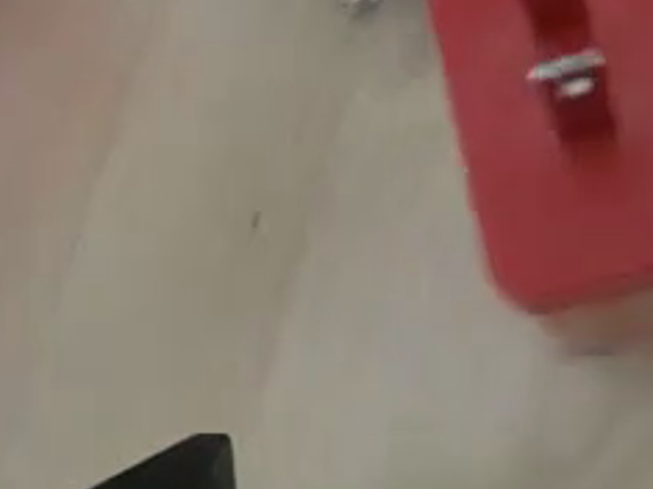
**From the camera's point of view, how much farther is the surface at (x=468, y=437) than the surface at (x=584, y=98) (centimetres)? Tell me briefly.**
Around 5.9 cm deeper.

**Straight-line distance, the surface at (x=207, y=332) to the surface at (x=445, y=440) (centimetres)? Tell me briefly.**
Around 5.0 cm.

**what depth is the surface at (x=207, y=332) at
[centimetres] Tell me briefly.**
16.8 cm or so.

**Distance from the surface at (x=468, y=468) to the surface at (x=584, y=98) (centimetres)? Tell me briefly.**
About 7.7 cm.

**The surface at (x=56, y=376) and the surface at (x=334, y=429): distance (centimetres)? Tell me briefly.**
Just about 5.8 cm.

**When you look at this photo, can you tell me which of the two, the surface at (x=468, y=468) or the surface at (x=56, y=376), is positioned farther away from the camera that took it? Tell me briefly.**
The farther one is the surface at (x=56, y=376).

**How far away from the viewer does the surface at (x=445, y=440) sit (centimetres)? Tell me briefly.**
The surface at (x=445, y=440) sits about 14.7 cm away.

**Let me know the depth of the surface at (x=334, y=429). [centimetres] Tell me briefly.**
It's roughly 15.4 cm from the lens.

